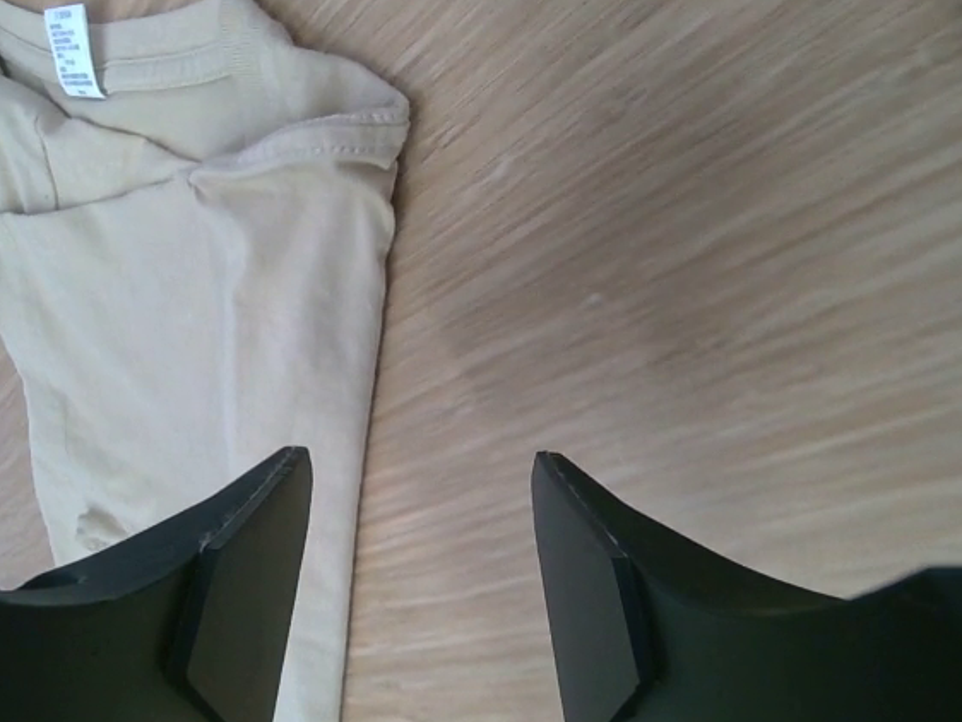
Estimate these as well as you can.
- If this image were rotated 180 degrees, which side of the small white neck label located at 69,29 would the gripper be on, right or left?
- left
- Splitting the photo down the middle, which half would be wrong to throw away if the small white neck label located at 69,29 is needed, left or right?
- left
